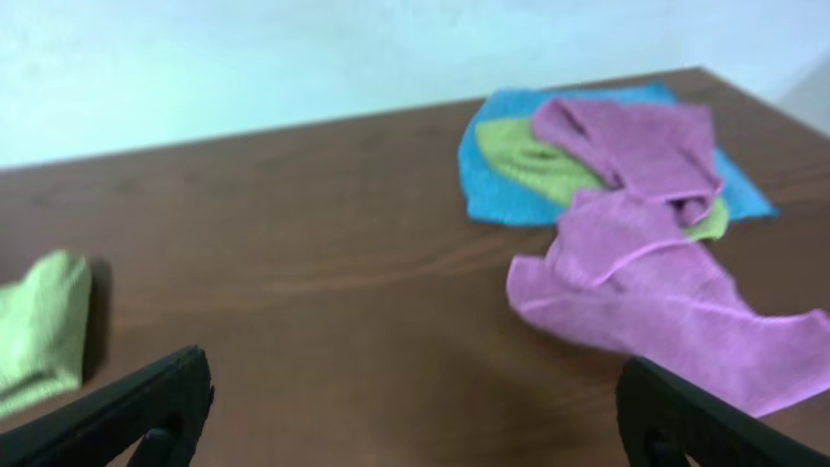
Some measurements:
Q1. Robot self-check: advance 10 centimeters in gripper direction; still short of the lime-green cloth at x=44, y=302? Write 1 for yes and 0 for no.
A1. 1

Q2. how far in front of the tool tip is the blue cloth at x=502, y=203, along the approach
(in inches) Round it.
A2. 14 inches.

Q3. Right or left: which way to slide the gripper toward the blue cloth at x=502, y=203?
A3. Right.

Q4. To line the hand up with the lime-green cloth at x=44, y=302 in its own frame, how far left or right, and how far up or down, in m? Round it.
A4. Left by 0.32 meters, down by 0.13 meters.

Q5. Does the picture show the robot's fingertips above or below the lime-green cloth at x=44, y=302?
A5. Below.

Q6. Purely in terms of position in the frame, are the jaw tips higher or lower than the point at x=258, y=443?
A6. Higher.

